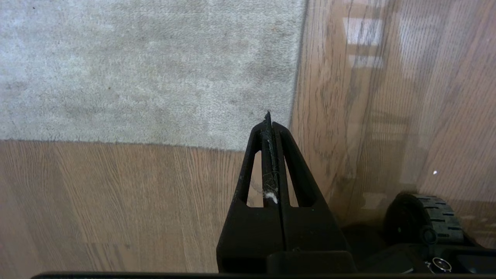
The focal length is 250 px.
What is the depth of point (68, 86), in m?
0.463
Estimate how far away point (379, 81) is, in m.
0.445
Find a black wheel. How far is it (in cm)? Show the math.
Pixel: (421, 217)
Opposite edges: (384, 219), (456, 217)
Size in the image = sqrt((456 - 384)^2 + (219 - 217)^2) = 72 px
True size ≈ 13.5 cm
Distance = focal length * true size / size in the image = 250 * 13.5 / 72 = 46.9 cm
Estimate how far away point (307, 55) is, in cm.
43.1
